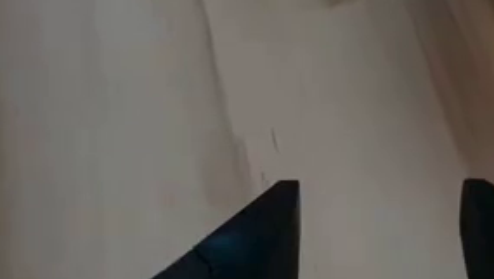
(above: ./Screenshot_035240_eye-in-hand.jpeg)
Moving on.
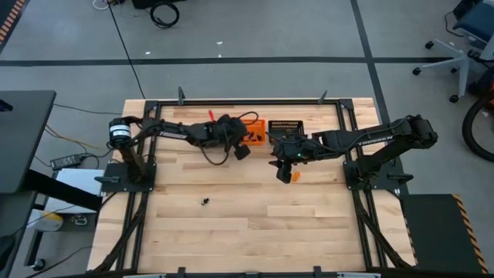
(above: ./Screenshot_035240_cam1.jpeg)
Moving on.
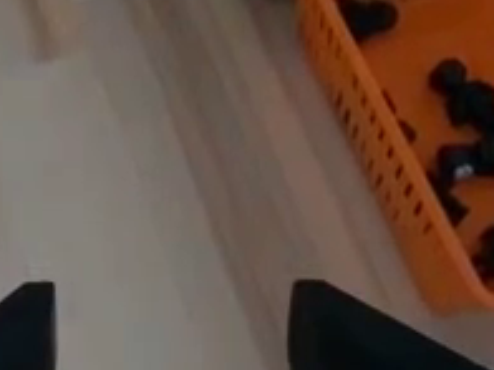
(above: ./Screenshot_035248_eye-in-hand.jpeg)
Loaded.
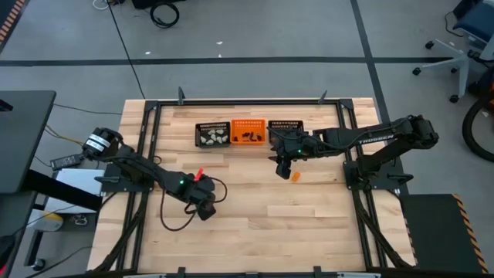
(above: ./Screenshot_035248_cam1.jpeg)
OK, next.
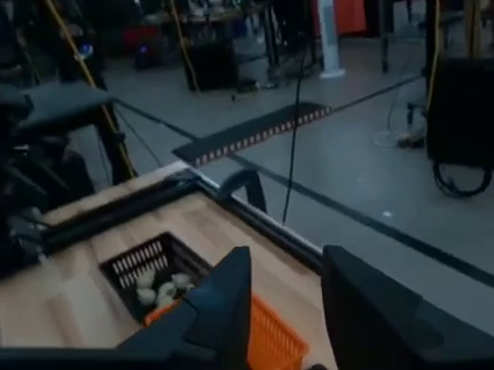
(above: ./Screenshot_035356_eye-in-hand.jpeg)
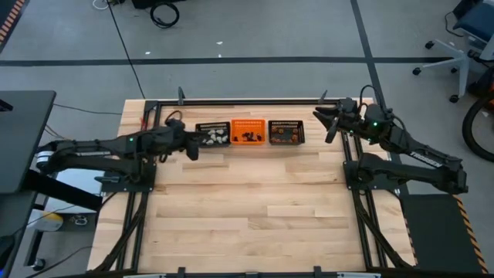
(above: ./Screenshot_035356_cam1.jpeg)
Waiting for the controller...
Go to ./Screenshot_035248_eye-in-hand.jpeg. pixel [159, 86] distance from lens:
13in
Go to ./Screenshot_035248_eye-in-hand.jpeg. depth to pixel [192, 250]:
12in
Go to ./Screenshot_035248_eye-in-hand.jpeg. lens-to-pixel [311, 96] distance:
13in
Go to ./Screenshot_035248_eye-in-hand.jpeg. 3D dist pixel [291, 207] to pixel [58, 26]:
5in
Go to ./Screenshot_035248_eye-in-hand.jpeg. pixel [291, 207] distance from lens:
13in
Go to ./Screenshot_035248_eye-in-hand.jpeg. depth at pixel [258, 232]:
12in
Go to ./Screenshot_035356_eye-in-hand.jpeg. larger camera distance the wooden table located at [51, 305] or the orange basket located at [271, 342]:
The wooden table
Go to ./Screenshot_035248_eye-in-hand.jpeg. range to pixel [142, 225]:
12in
